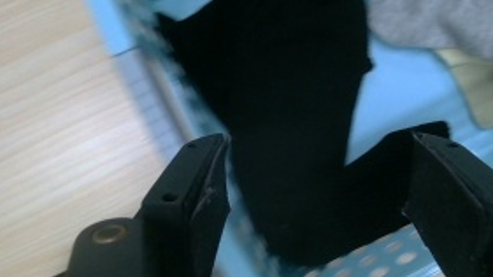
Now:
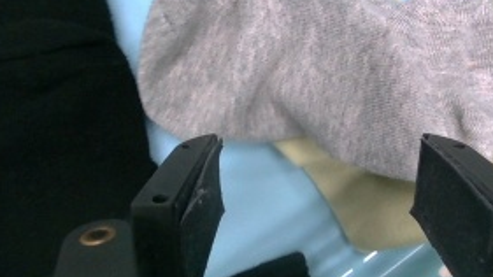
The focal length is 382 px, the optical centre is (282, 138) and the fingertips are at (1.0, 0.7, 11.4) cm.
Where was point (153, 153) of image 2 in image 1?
[369, 52]
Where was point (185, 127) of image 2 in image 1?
[389, 34]
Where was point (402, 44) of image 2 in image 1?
out of view
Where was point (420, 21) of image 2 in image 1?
out of view
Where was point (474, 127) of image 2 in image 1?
out of view
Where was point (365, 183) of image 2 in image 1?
[490, 82]
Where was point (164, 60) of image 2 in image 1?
out of view
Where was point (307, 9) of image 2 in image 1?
out of view
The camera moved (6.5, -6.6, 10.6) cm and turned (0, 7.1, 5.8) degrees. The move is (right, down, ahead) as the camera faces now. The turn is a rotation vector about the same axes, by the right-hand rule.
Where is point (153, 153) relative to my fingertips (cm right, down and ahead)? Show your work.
Same point in image 1: (369, 52)
Lens distortion: small
Without the rotation = (369, 52) rotated by (0, -7.1, -5.8) degrees = (312, 48)
Disparity in x = 312 - 153 = 159 px
Pixels from centre = 312 - 282 = 30 px
Depth = (focal length * move right - pixels from centre * move ahead) / disparity = (382 * 6.5 - 30 * 10.6) / 159 = (2483 - 318) / 159 = 2165 / 159 = 13.6 cm
Right of the camera = (x - centre x) * depth / focal length = (153 - 282) * 13.6 / 382 = -4.6 cm
Down from the camera = (y - centre y) * depth / focal length = (153 - 138) * 13.6 / 382 = 0.5 cm
From the fingertips = (right, down, depth) - fingertips = (-4.6, 0.5, 13.6) - (1.0, 0.7, 11.4) = (-5.6, -0.2, 2.2) cm
Is that point where the fingertips would close? no
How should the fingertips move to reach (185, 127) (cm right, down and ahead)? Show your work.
Same point in image 1: (389, 34)
Lens distortion: small
Without the rotation = (389, 34) rotated by (0, -7.1, -5.8) degrees = (329, 29)
Disparity in x = 329 - 185 = 144 px
Pixels from centre = 329 - 282 = 47 px
Depth = (focal length * move right - pixels from centre * move ahead) / disparity = (382 * 6.5 - 47 * 10.6) / 144 = (2483 - 498.2) / 144 = 1984.8 / 144 = 13.8 cm
Right of the camera = (x - centre x) * depth / focal length = (185 - 282) * 13.8 / 382 = -3.5 cm
Down from the camera = (y - centre y) * depth / focal length = (127 - 138) * 13.8 / 382 = -0.4 cm
From the fingertips = (right, down, depth) - fingertips = (-3.5, -0.4, 13.8) - (1.0, 0.7, 11.4) = (-4.5, -1.1, 2.4) cm
Is that point where the fingertips would close? no
